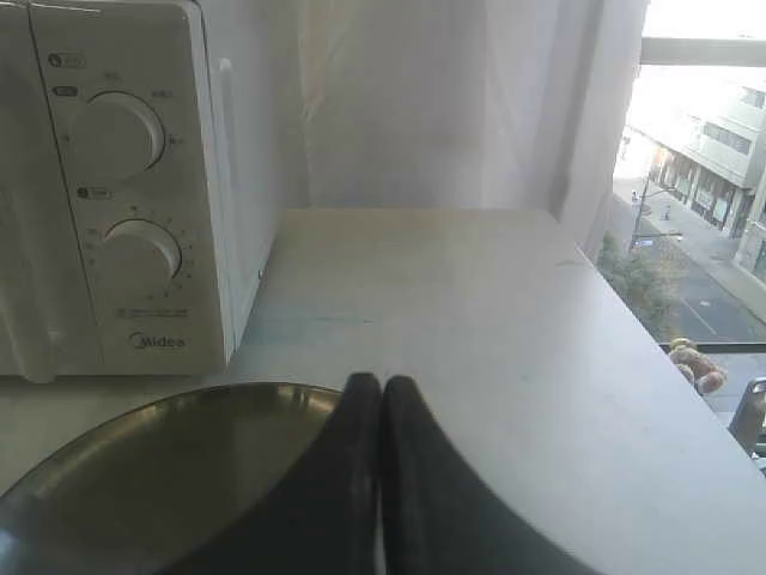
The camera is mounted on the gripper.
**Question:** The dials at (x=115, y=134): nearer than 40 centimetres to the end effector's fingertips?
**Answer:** Yes.

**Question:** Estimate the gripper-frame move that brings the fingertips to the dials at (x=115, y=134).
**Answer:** 14.4 centimetres left / 2.4 centimetres up / 23.3 centimetres forward.

